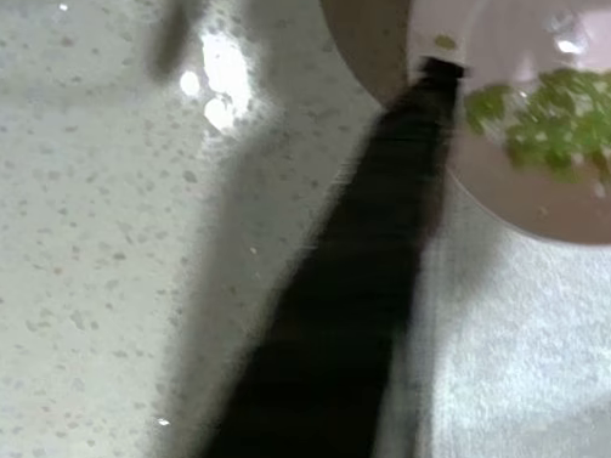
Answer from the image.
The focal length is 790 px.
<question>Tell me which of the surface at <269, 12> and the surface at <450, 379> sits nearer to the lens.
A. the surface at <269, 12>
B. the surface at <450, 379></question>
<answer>A</answer>
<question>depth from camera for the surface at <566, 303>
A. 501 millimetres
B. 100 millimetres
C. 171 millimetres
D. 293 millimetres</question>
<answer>D</answer>
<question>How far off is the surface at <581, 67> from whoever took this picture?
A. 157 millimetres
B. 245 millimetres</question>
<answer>B</answer>
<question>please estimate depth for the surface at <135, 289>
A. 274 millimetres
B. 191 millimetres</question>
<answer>A</answer>
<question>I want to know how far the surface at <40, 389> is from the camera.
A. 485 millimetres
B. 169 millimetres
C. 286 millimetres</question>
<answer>C</answer>
